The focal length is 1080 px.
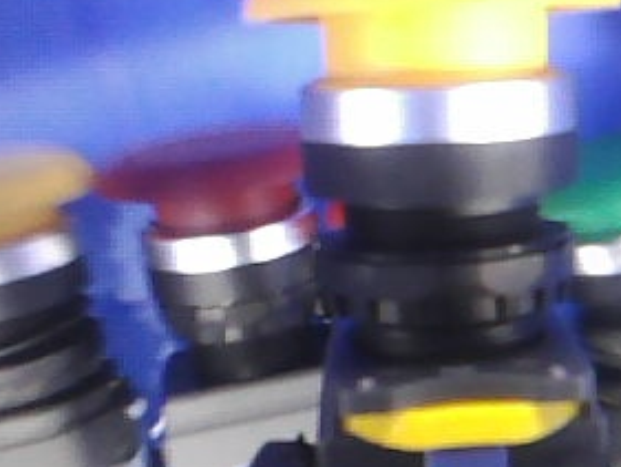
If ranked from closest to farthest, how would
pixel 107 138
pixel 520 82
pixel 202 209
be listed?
pixel 520 82 → pixel 202 209 → pixel 107 138

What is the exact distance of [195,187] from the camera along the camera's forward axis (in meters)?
0.181

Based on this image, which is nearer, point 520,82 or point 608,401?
point 520,82

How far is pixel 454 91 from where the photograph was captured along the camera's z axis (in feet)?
0.317

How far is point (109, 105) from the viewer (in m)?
0.209

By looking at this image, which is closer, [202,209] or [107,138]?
[202,209]

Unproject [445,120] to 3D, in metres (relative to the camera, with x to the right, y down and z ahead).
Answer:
(0.012, -0.010, 0.097)

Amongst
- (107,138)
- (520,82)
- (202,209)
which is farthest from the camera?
(107,138)

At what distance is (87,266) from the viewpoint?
7.87 inches

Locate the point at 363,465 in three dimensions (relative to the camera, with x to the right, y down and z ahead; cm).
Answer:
(0.5, 2.3, 10.6)

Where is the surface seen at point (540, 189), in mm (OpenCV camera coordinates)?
(22, -4, 103)

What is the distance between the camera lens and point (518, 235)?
103 millimetres

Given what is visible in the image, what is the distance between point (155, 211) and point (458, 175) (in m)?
0.097

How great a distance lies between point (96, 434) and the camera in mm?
187

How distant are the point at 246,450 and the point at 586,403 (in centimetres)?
9.5

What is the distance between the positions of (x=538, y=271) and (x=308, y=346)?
0.296 feet

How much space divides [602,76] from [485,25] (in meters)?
0.122

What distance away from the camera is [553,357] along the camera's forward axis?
105mm

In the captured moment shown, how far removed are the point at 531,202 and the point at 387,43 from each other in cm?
2.1

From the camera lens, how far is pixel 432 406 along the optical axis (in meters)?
0.102

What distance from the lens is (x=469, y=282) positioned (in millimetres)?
101

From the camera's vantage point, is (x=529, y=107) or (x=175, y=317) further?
(x=175, y=317)
